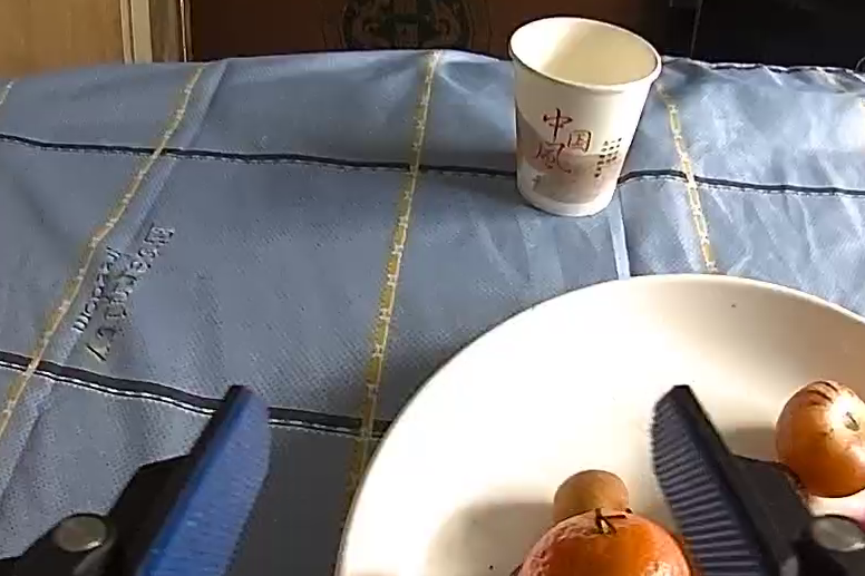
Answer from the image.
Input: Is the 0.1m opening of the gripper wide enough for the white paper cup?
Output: Yep
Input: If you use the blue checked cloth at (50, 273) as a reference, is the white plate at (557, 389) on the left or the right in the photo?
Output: right
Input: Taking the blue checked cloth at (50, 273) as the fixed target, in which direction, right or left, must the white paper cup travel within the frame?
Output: left
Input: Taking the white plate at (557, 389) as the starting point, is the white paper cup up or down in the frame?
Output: up
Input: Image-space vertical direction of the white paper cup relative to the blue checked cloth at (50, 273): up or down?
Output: up
